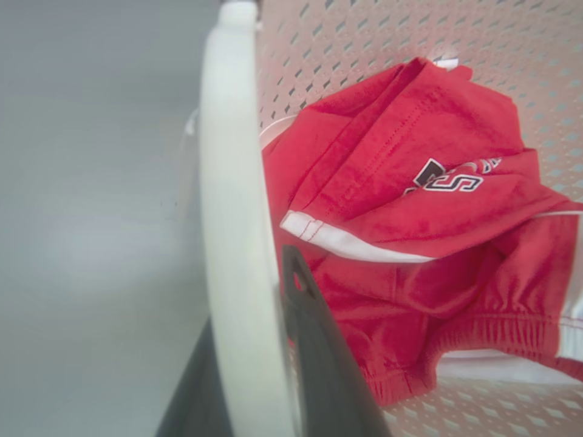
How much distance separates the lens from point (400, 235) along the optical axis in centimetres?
16.4

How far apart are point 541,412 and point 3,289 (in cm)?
32.8

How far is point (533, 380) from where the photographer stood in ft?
0.551

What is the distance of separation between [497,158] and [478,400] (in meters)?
0.137

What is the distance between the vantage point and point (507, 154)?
0.590 ft

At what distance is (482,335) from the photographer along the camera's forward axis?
0.477ft

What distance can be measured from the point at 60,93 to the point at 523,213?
30.4 centimetres

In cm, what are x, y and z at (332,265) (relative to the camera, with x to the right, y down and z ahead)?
(2.5, 2.8, 17.8)

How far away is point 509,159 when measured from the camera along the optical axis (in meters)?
0.175

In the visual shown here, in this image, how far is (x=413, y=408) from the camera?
0.537 feet

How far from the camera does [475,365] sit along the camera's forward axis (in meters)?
0.175

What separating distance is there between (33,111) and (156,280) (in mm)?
148

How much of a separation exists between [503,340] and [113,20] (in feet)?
1.065

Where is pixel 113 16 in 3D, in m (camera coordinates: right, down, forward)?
(-0.136, -0.155, 0.222)

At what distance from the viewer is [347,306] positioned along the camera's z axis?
0.177 meters

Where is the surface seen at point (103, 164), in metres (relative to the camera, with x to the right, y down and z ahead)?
(-0.136, -0.040, 0.210)

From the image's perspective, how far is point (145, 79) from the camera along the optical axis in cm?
22.2

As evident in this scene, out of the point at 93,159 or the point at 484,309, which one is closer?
the point at 484,309

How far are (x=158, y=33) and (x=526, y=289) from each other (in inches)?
11.43
